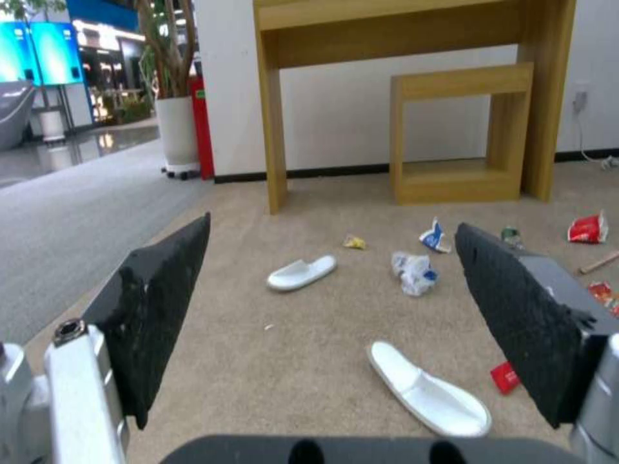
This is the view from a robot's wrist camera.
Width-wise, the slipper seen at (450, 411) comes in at 3.0 inches.
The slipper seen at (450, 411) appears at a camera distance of 22.0 inches.
